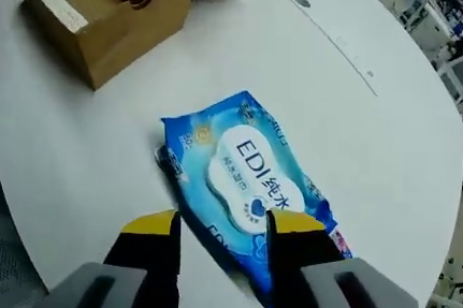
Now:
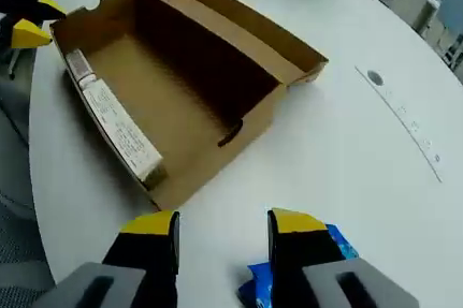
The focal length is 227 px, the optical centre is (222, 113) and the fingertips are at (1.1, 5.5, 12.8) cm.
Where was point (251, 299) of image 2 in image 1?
[165, 156]
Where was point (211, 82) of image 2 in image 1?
out of view
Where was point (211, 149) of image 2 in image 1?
[127, 11]
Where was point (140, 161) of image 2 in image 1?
[76, 26]
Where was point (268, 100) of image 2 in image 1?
out of view
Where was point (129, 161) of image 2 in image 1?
[69, 27]
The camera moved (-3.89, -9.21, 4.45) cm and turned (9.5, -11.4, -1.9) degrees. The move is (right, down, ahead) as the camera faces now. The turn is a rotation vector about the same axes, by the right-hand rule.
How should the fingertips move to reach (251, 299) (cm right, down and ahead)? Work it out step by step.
In image 1: (165, 156)
Lens distortion: too large to triangulate
Depth by eye ~ 16.1 cm
Right of the camera ~ 2.8 cm
Down from the camera ~ 17.9 cm
Offset = (right, down, depth) - fingertips = (2.8, 17.9, 16.1) - (1.1, 5.5, 12.8) = (1.7, 12.4, 3.3) cm
Between the fingers? no
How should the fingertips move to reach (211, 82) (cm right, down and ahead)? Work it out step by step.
In image 1: out of view, so can't triangulate
Depth by eye ~ 29.0 cm
Right of the camera = (x - centre x) * depth / focal length = (211 - 222) * 29.0 / 227 = -1.4 cm
Down from the camera = (y - centre y) * depth / focal length = (82 - 113) * 29.0 / 227 = -4.0 cm
Offset = (right, down, depth) - fingertips = (-1.4, -4.0, 29.0) - (1.1, 5.5, 12.8) = (-2.5, -9.5, 16.2) cm
Between the fingers? no
